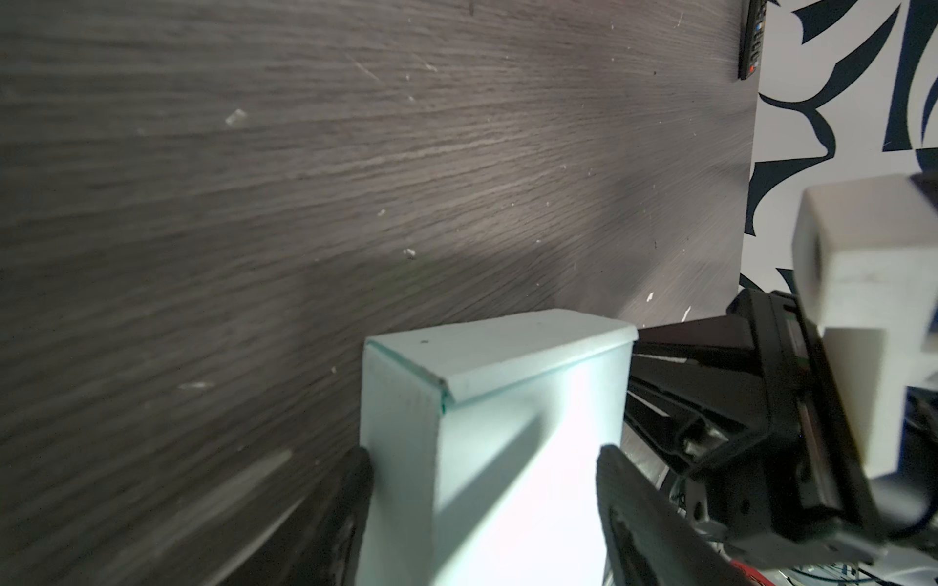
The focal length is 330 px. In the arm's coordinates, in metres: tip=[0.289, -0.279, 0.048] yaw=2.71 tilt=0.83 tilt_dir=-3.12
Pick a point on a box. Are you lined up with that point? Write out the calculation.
Box: pixel (507, 455)
Where the gripper would land if lowered vertically: (477, 467)
Gap right in the picture ≈ 0.001 m
Gap up in the picture ≈ 0.008 m
Picture right, in the arm's axes = (cos(yaw), sin(yaw)) = (cos(2.71), sin(2.71)) = (-0.908, 0.418)
Picture up, in the arm's axes = (-sin(yaw), cos(yaw)) = (-0.418, -0.908)
Move = gap right × picture right + gap up × picture up = 0.001 × (-0.908, 0.418) + 0.008 × (-0.418, -0.908) = (-0.004, -0.007) m
New position = tip + move = (0.289, -0.279) + (-0.004, -0.007) = (0.285, -0.286) m
Distance to move = √((-0.004)² + (-0.007)²) = 0.008 m
Lined up (within 0.02 m)? 0.008 < 0.02, so yes
